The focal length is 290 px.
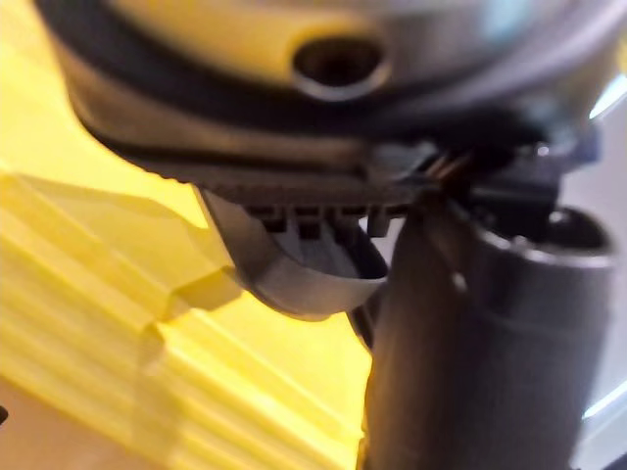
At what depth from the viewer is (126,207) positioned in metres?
0.123

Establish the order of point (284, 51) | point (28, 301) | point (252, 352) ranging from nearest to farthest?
point (284, 51) < point (28, 301) < point (252, 352)

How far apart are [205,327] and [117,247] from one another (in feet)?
0.142

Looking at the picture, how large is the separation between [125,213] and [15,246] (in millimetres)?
40

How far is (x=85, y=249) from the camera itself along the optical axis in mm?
99

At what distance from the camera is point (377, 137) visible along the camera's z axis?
0.051 m

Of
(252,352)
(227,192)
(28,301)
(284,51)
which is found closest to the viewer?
(284,51)

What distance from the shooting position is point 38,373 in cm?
9.9

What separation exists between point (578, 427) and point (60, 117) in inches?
7.97

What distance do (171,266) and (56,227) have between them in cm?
3.8

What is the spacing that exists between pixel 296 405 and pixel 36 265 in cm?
10.4

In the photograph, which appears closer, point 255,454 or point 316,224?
point 316,224

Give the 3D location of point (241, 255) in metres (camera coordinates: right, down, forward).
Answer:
(-0.037, 0.001, 0.129)

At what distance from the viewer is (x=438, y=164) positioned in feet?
0.184

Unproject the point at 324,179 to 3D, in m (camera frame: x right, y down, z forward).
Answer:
(0.000, -0.015, 0.059)

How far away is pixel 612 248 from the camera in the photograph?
4.4 cm

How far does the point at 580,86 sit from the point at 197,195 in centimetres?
13.5

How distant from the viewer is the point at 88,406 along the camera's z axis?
0.351ft

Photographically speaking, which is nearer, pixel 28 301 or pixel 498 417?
pixel 498 417

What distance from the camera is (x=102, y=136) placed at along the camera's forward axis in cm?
5.3

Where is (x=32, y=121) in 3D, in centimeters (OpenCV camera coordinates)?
(-11.7, -5.3, 11.5)

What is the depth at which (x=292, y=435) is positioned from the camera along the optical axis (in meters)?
0.127

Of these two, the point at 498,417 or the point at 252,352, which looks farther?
the point at 252,352
